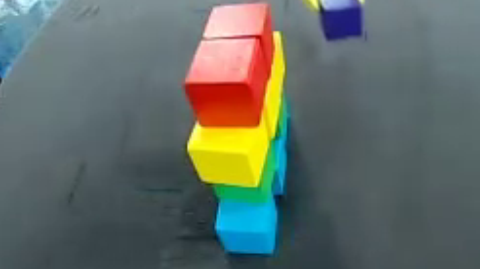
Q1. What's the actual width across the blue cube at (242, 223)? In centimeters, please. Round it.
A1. 3

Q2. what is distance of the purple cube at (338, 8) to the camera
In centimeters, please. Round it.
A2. 31

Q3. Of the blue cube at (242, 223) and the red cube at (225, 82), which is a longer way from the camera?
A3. blue cube

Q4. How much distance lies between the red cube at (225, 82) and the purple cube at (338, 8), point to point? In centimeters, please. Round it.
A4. 17

